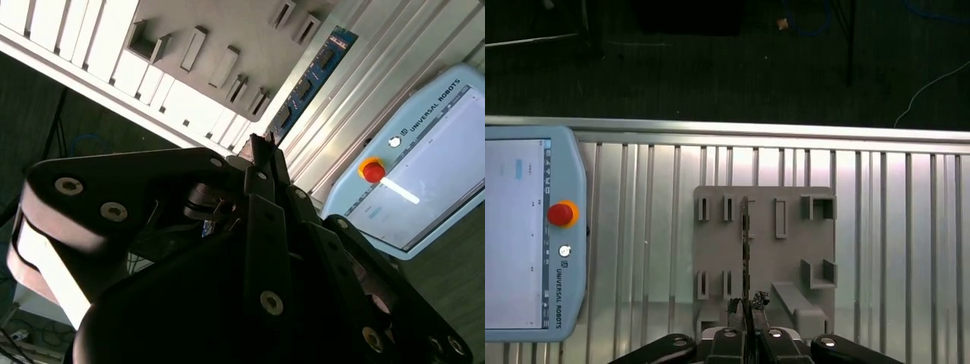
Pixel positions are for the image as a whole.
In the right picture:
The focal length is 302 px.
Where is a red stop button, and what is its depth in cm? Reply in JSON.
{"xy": [562, 214], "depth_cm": 38.4}
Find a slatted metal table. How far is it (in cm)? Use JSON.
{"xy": [917, 251], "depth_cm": 45.6}
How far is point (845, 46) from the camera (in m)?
1.294
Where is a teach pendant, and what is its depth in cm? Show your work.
Position in the image: (523, 236)
Endpoints: (537, 125), (537, 342)
Span in pixels = 342 − 125 = 217 px
Real span ≈ 29.3 cm
Distance from the camera = focal length × real span / span in pixels = 302 × 29.3 / 217 = 40.8 cm
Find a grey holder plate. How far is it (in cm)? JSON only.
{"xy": [788, 258], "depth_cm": 44.3}
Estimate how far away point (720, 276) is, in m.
0.440
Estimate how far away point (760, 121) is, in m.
1.250
